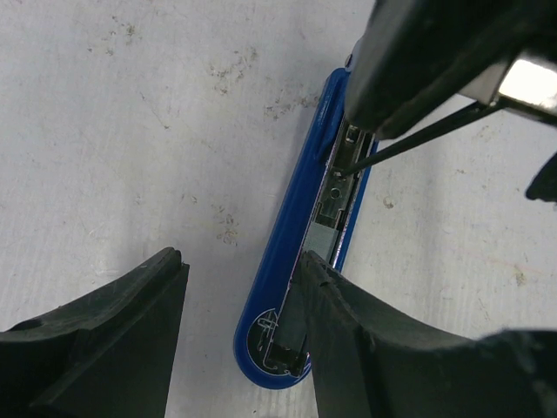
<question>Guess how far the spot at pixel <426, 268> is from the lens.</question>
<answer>I'd estimate 8 in.</answer>
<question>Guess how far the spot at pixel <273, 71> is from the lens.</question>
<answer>I'd estimate 7 in.</answer>
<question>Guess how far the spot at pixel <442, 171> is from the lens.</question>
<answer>I'd estimate 8 in.</answer>
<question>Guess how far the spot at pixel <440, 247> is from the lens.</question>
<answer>I'd estimate 8 in.</answer>
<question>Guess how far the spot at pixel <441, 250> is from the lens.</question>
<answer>I'd estimate 8 in.</answer>
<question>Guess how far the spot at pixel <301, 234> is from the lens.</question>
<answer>I'd estimate 6 in.</answer>
